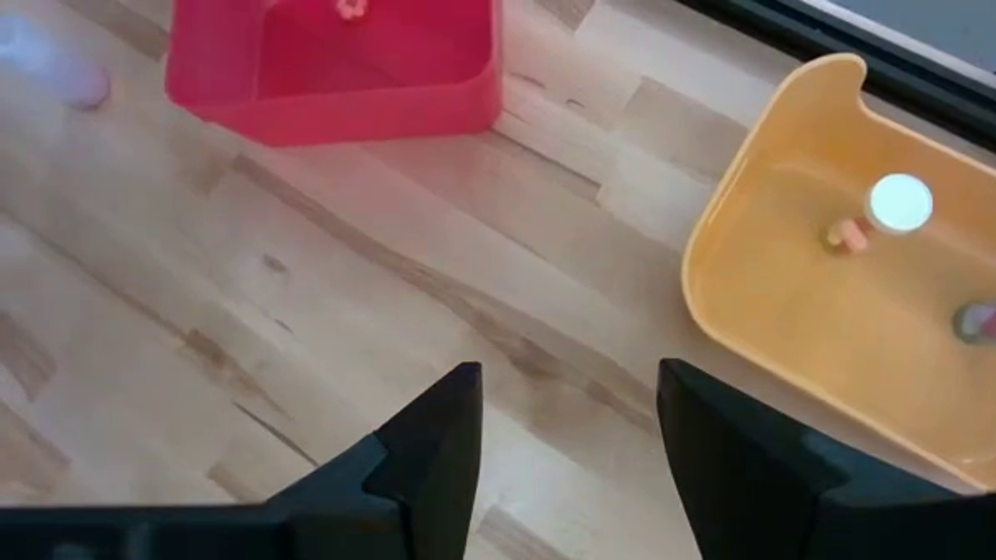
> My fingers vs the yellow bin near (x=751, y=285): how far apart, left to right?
right by 11.2 centimetres
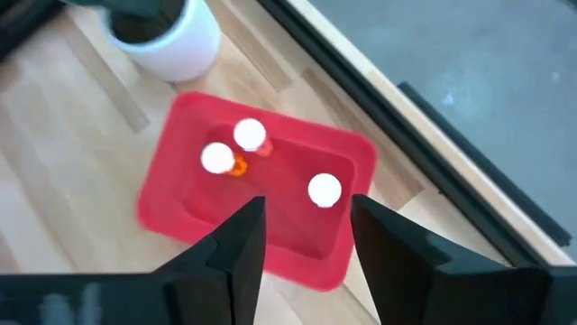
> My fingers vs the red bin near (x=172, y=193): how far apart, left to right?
left by 12.7 centimetres
